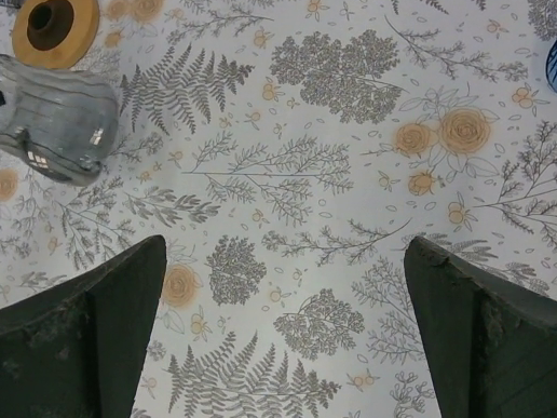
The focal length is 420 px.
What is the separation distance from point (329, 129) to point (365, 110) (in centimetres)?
3.5

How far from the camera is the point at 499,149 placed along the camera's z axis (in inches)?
12.98

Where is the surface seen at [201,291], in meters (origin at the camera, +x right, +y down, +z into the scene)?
(-0.071, 0.075, 0.394)

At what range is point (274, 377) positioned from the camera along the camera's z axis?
36.0 cm

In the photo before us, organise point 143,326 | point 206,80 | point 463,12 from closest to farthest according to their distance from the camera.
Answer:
point 143,326
point 463,12
point 206,80

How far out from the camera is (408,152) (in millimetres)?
352

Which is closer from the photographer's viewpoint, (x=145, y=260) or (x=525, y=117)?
(x=145, y=260)

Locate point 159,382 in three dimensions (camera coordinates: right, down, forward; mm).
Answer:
(-109, 159, 393)

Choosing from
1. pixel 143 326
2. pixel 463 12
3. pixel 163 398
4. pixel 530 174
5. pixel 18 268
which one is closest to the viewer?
pixel 143 326

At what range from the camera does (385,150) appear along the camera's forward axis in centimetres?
35.9

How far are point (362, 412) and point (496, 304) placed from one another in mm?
284

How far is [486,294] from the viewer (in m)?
0.09

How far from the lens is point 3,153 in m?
0.51

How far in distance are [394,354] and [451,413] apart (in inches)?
9.23

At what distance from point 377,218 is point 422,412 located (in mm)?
152

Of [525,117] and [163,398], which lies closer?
[525,117]

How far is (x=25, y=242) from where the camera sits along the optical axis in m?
0.47

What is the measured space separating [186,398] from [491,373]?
13.68 inches

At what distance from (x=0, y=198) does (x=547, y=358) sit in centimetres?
56.4

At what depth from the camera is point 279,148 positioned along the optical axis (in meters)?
0.39

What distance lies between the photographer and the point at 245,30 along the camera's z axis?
0.42 m

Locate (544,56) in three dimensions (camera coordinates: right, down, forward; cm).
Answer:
(21.5, -12.3, 32.9)

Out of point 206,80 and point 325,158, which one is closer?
point 325,158
